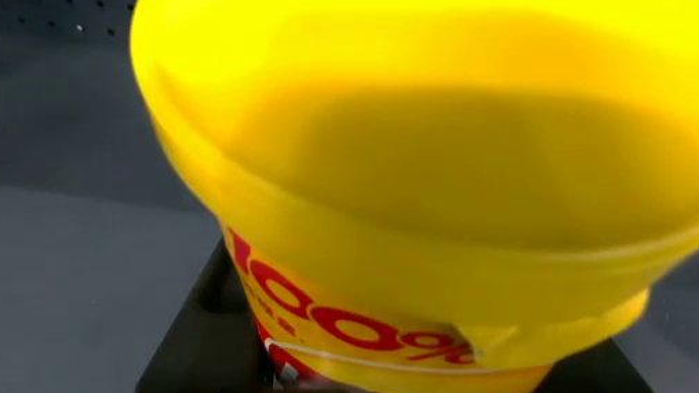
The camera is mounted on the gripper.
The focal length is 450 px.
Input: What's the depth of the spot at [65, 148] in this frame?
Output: 0.290m
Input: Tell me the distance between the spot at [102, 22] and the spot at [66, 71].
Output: 0.046m
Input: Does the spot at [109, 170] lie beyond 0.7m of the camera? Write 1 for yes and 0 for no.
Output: 0
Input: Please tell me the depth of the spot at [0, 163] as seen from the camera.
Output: 0.275m
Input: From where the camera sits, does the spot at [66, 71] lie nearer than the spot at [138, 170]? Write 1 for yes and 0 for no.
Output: 0
